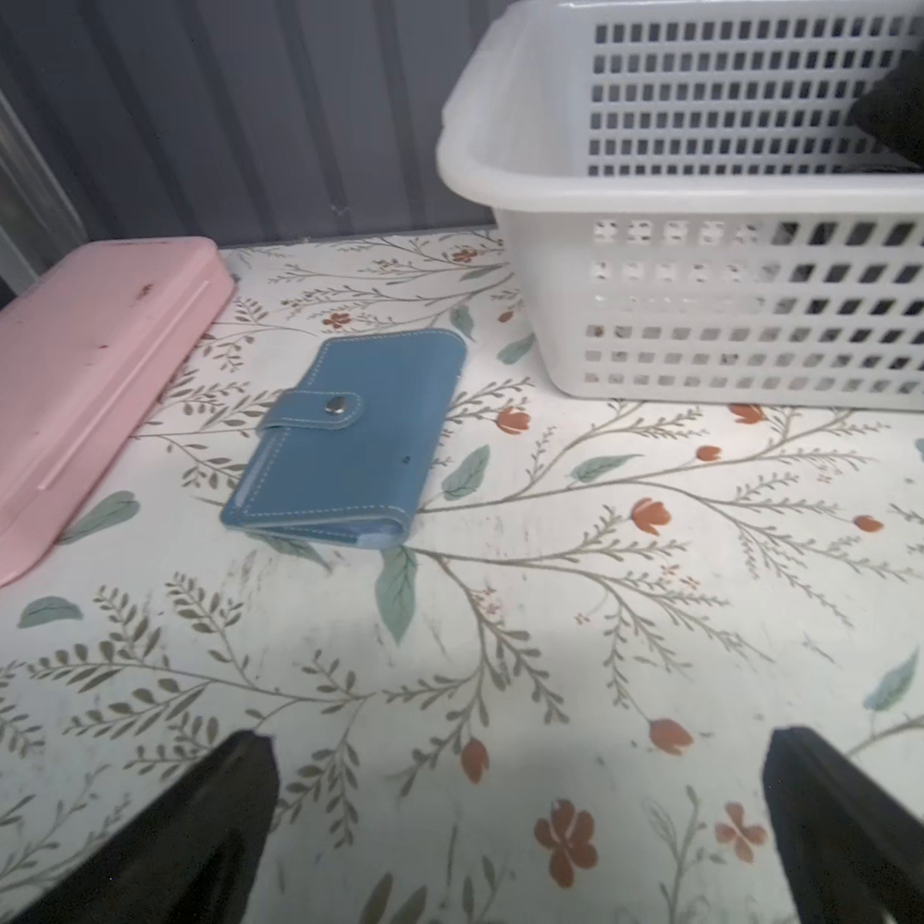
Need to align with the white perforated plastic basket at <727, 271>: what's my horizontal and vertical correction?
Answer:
right: 0.07 m / up: 0.06 m
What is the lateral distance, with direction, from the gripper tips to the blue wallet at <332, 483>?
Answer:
left: 0.07 m
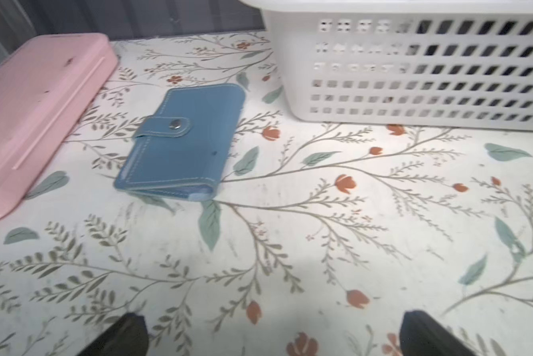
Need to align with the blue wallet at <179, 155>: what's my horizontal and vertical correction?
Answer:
left: 0.06 m / up: 0.01 m
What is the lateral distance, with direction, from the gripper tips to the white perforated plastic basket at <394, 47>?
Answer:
right: 0.08 m
